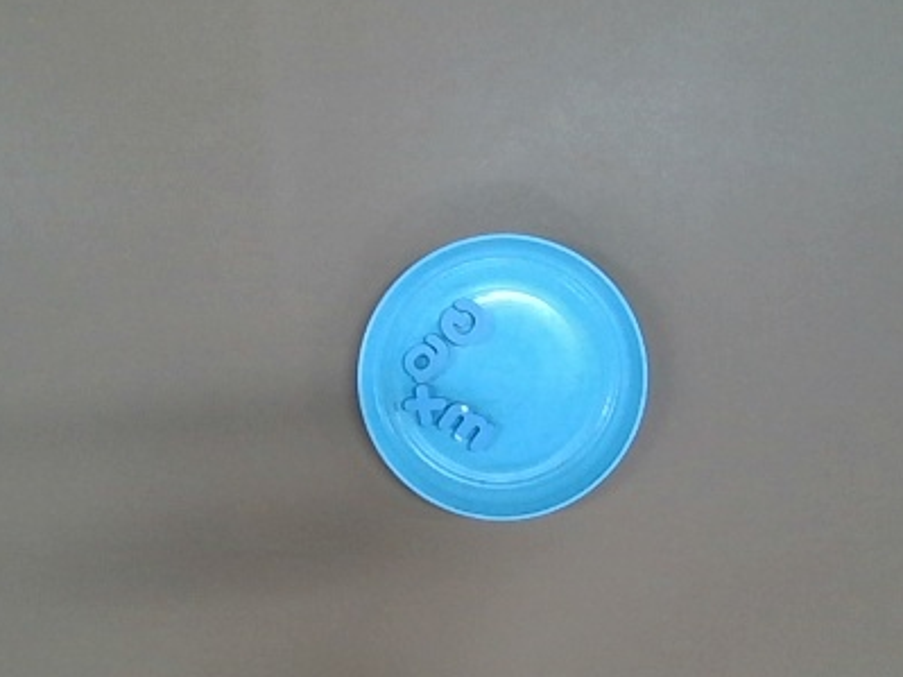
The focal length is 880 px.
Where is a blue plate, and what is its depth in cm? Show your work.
Position in the image: (505, 361)
Endpoints: (358, 378), (646, 378)
Size in the image = 646 - 358 = 288 px
Real size: about 19.7 cm
Depth = focal length * real size / size in the image = 880 * 19.7 / 288 = 60.2 cm
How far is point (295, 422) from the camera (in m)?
0.63
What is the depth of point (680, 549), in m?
0.65
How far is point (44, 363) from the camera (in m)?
0.62
